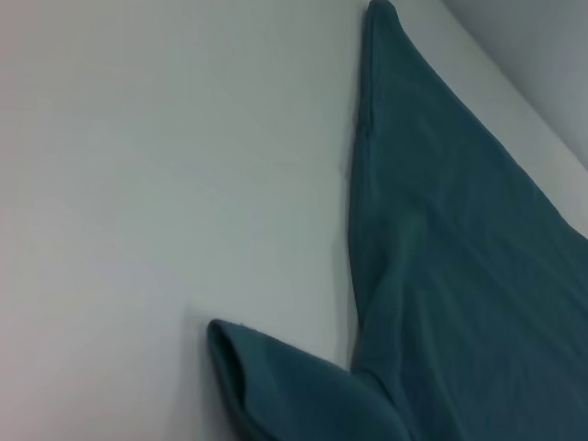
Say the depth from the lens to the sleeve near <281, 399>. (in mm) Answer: about 242 mm
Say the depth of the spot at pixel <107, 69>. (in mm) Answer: about 272 mm
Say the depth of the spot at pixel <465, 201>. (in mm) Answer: about 515 mm
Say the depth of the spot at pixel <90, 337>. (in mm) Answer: about 198 mm
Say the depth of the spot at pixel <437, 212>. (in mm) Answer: about 456 mm
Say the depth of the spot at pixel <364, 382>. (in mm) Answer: about 280 mm
